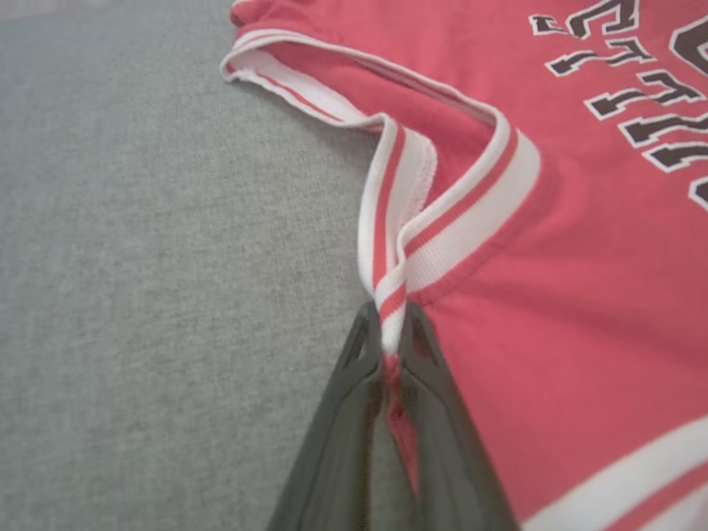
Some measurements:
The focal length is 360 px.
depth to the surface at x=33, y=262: 12 cm
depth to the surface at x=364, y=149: 13 cm
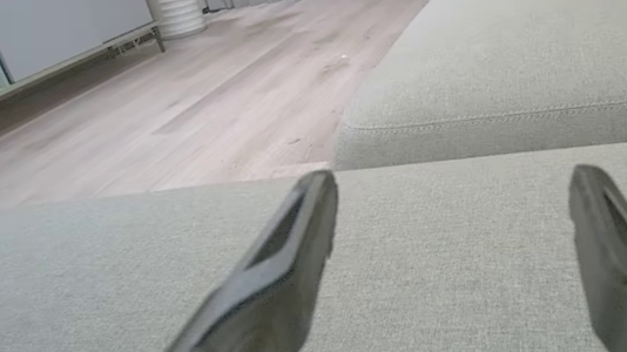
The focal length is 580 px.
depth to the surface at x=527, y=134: 59 cm
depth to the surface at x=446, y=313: 28 cm
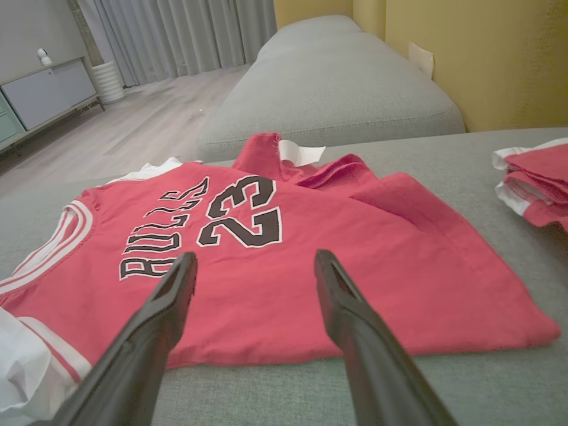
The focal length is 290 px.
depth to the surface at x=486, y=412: 14 cm
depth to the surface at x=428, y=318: 18 cm
